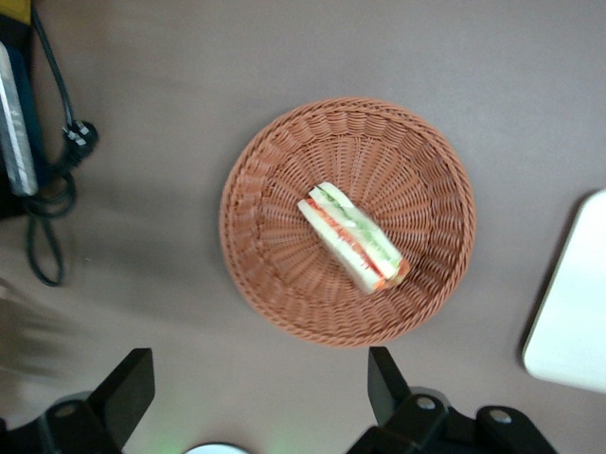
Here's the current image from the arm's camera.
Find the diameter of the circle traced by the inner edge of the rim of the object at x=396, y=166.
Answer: approx. 0.27 meters
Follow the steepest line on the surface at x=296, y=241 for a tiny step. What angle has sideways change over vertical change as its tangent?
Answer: approx. 88°
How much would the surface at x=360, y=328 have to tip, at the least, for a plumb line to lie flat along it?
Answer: approx. 31°
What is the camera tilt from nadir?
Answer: approx. 13°
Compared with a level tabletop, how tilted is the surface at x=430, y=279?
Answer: approx. 57°
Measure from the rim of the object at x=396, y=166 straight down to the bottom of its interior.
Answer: approx. 0.04 meters
